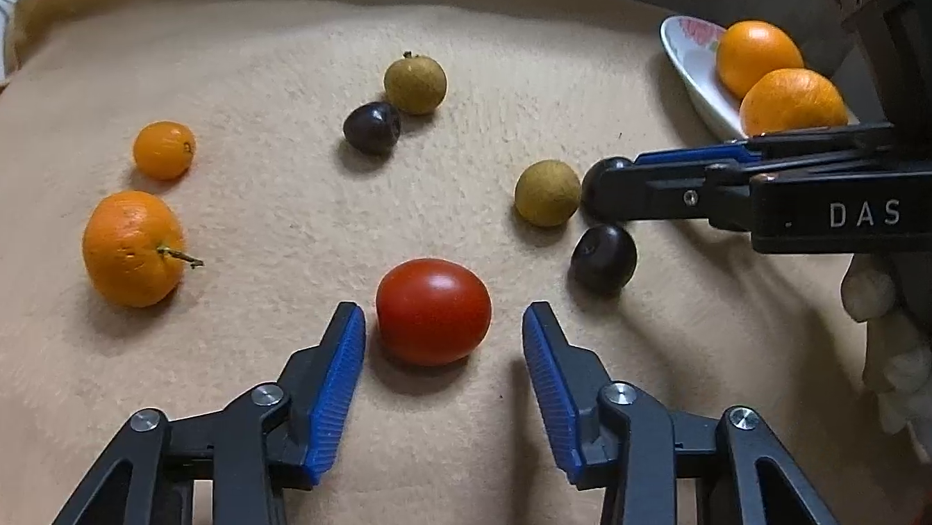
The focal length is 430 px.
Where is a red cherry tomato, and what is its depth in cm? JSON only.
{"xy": [431, 304], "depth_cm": 11.0}
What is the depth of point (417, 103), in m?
0.181
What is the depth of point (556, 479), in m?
0.103
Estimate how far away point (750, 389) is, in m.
0.126
